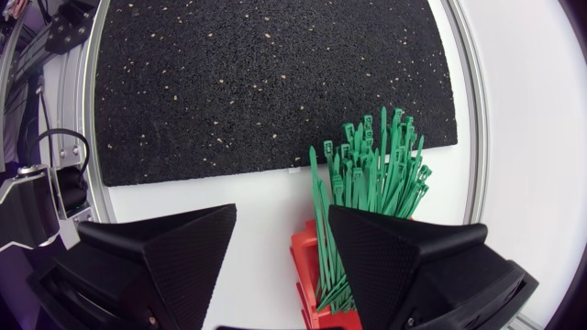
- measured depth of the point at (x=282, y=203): 26.3cm.
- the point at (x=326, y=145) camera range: 18.5cm.
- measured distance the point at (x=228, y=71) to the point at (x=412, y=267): 24.6cm.
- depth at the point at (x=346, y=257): 9.3cm.
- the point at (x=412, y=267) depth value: 4.6cm.
